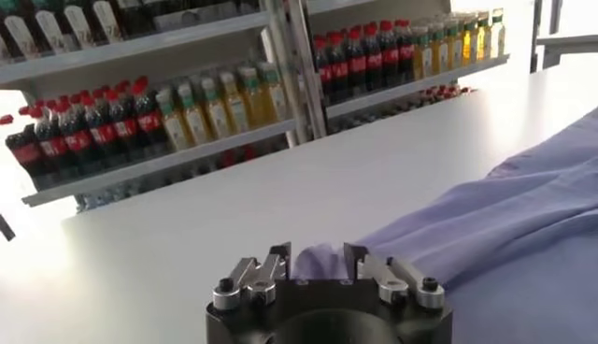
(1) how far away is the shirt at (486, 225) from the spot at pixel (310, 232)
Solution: Around 166 millimeters.
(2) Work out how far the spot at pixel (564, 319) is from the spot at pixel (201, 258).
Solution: Around 305 millimeters.
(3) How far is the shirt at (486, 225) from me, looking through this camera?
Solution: Around 274 millimeters.
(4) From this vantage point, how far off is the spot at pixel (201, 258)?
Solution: Around 330 millimeters.
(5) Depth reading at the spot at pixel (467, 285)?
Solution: Around 232 millimeters.
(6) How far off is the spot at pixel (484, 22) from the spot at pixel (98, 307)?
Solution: Around 1535 millimeters.
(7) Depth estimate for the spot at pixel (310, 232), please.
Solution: Around 331 millimeters.
